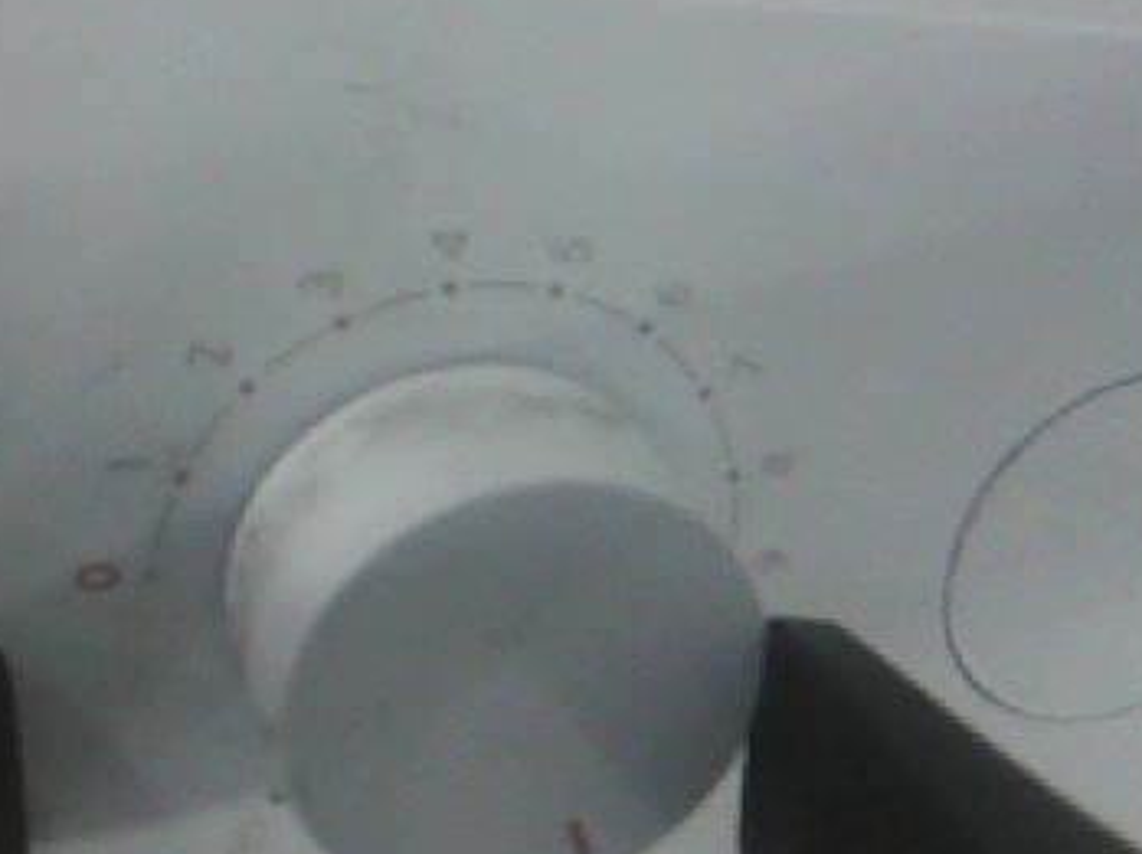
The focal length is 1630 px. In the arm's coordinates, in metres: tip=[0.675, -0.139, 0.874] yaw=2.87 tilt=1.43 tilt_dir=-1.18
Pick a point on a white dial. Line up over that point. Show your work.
White dial: pixel (492, 669)
Spot straight below the gripper: (462, 767)
Offset right in the picture: about 0.012 m
Offset up in the picture: about 0.003 m
Picture right, in the arm's axes = (cos(yaw), sin(yaw)) = (cos(2.87), sin(2.87)) = (-0.963, 0.268)
Picture up, in the arm's axes = (-sin(yaw), cos(yaw)) = (-0.268, -0.963)
Move = offset right * picture right + offset up * picture up = 0.012 * (-0.963, 0.268) + 0.003 * (-0.268, -0.963) = (-0.012, 0.000) m
Target = tip + move = (0.675, -0.139) + (-0.012, 0.000) = (0.663, -0.139) m
Length of the move = sqrt((-0.012)^2 + 0.000^2) = 0.012 m
Lined up to begin with (within 0.02 m)? 0.012 < 0.02, so yes
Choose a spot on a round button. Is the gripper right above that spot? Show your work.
Round button: pixel (1120, 541)
Spot straight below the gripper: (462, 767)
Offset right in the picture: about 0.003 m
Offset up in the picture: about 0.023 m
Picture right, in the arm's axes = (cos(yaw), sin(yaw)) = (cos(2.87), sin(2.87)) = (-0.963, 0.268)
Picture up, in the arm's axes = (-sin(yaw), cos(yaw)) = (-0.268, -0.963)
Move = offset right * picture right + offset up * picture up = 0.003 * (-0.963, 0.268) + 0.023 * (-0.268, -0.963) = (-0.009, -0.021) m
Target = tip + move = (0.675, -0.139) + (-0.009, -0.021) = (0.666, -0.160) m
Length of the move = sqrt((-0.009)^2 + (-0.021)^2) = 0.023 m
Lined up (within 0.02 m)? 0.023 >= 0.02, so no
